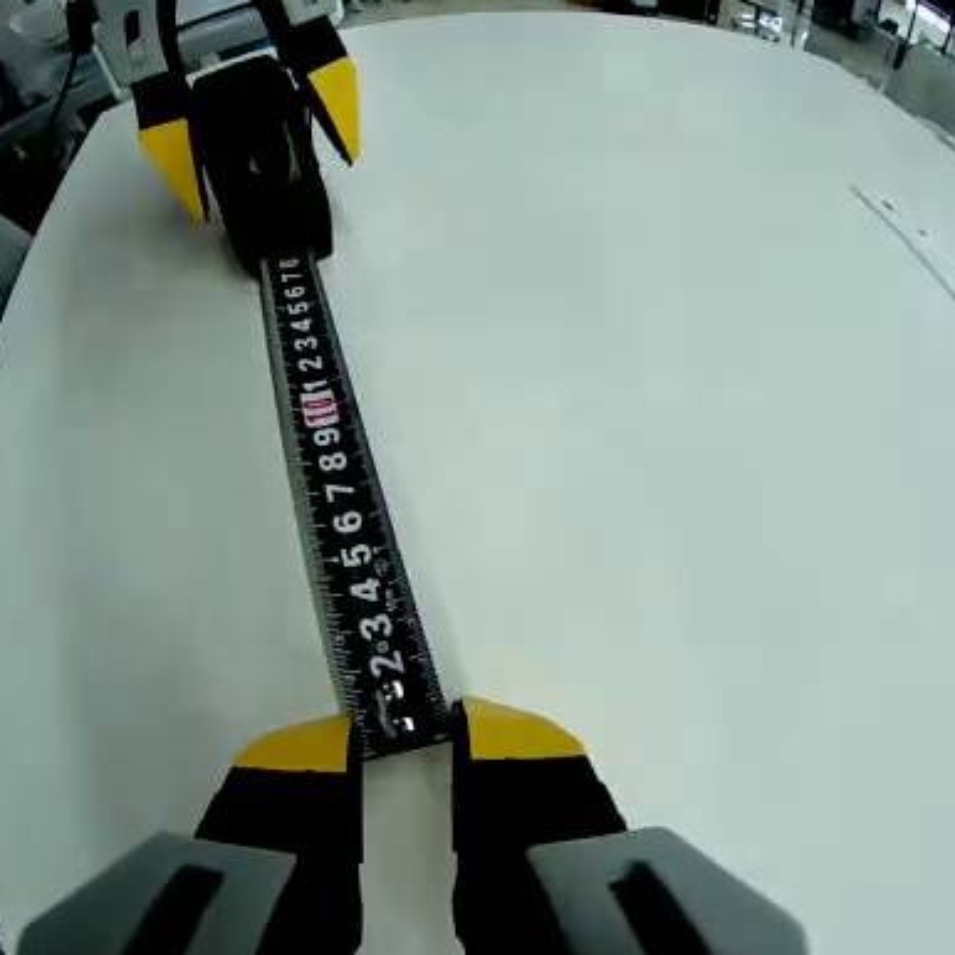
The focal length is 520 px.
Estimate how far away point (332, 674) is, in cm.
12.8
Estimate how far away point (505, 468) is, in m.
0.159
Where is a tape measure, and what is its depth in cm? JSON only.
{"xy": [382, 659], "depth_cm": 12.3}
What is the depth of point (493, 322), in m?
0.187
